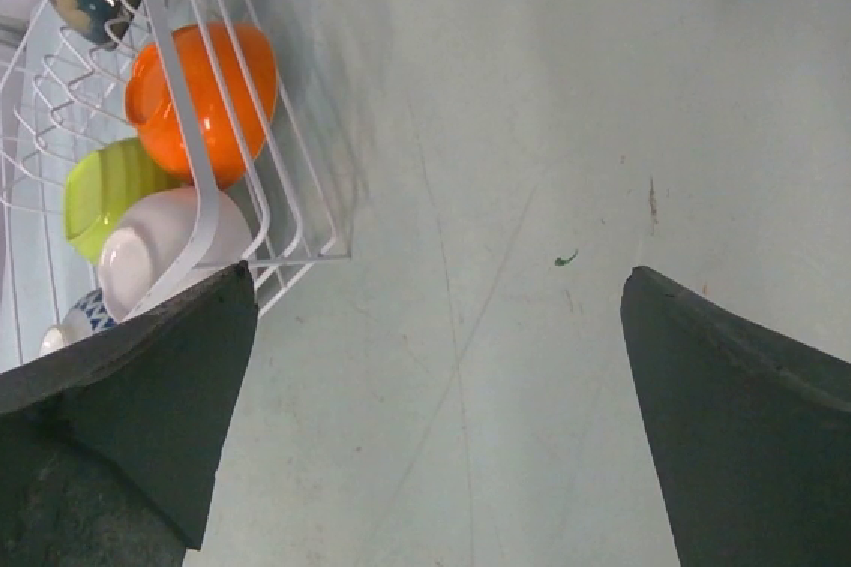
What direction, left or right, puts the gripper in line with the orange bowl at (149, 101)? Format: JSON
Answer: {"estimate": "left"}
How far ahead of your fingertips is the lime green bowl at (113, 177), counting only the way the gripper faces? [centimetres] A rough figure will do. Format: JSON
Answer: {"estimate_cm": 21}
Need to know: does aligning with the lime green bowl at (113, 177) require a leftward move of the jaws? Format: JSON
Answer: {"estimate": true}
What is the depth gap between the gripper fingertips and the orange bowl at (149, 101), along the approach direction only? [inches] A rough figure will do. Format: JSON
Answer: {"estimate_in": 9}
